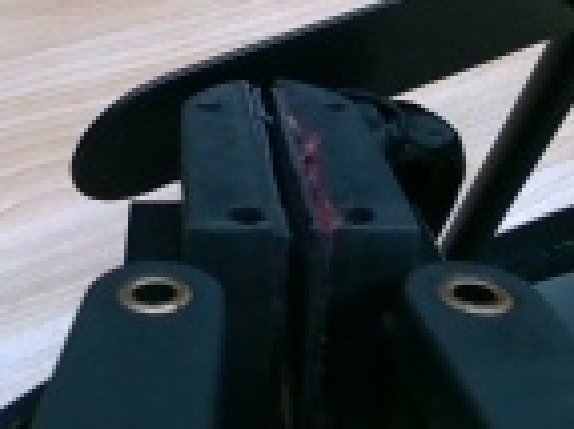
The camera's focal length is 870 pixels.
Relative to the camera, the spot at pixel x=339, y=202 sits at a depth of 8.4 cm.
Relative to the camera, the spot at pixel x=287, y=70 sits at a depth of 10.4 cm.
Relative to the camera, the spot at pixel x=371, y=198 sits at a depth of 8.4 cm.
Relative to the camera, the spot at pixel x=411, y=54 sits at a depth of 12.3 cm.
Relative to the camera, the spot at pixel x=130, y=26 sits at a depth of 38.6 cm.
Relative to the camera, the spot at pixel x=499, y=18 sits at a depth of 14.0 cm.
